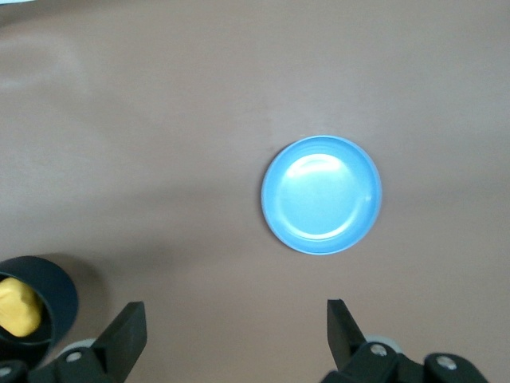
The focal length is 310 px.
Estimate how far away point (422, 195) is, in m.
0.54
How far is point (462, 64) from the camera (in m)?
0.52
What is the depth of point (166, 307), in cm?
52.9
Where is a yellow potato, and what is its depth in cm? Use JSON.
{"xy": [20, 302], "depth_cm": 45.8}
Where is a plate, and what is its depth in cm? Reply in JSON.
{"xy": [321, 193], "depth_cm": 52.1}
